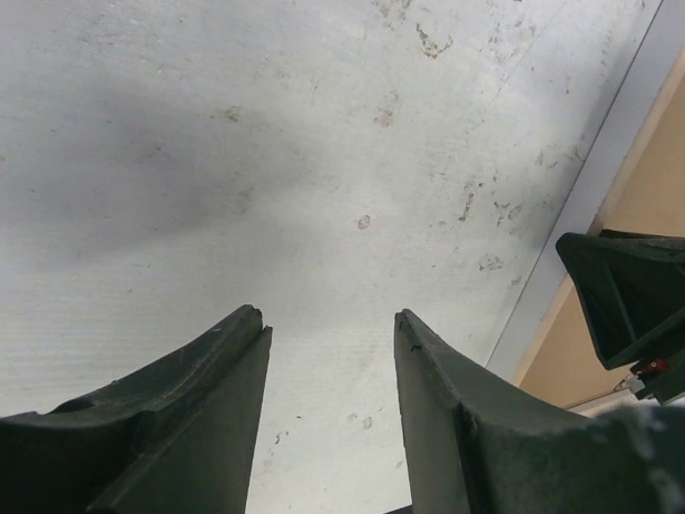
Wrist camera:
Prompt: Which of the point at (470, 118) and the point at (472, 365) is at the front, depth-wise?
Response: The point at (472, 365)

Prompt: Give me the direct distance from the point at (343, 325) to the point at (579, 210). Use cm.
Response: 15.6 cm

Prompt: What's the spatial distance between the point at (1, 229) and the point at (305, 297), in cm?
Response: 11.7 cm

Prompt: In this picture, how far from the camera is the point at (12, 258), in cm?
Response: 14.9 cm

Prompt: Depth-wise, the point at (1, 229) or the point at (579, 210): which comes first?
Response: The point at (1, 229)

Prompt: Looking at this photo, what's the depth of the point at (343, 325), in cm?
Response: 24.1 cm

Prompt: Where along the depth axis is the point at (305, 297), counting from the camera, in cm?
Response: 21.9 cm

